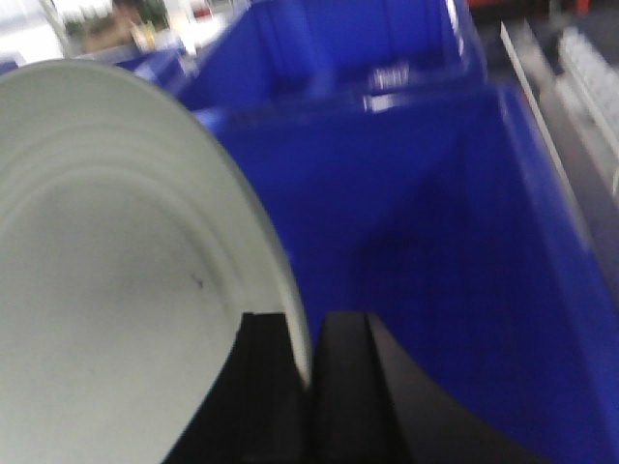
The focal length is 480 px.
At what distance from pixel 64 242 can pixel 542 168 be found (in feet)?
0.917

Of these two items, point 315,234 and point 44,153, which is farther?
point 315,234

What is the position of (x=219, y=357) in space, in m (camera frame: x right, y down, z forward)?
(-0.029, 0.045, 0.155)

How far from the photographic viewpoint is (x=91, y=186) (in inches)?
6.64

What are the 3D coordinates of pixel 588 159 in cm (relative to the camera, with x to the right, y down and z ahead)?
(31.3, -6.4, 53.9)

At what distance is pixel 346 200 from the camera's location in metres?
0.477

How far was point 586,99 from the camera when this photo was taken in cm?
70.3

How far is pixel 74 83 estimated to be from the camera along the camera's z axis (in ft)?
0.499

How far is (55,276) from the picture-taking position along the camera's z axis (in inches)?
7.09

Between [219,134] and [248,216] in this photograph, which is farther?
[219,134]

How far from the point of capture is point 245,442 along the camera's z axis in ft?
0.238

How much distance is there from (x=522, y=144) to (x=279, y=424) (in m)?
0.319

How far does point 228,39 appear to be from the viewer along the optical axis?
0.711 m

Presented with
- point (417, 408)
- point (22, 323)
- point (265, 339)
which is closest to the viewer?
point (417, 408)

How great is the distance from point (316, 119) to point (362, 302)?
0.600 feet

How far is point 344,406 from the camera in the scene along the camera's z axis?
86 millimetres

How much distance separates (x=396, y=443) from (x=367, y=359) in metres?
0.028

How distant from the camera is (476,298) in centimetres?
44.3

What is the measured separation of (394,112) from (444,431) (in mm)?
366

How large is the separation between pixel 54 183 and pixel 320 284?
0.351m

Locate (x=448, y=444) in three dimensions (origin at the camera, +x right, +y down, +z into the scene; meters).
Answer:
(0.019, 0.032, 0.067)

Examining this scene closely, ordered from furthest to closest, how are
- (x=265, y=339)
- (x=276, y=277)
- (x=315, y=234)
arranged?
1. (x=315, y=234)
2. (x=276, y=277)
3. (x=265, y=339)
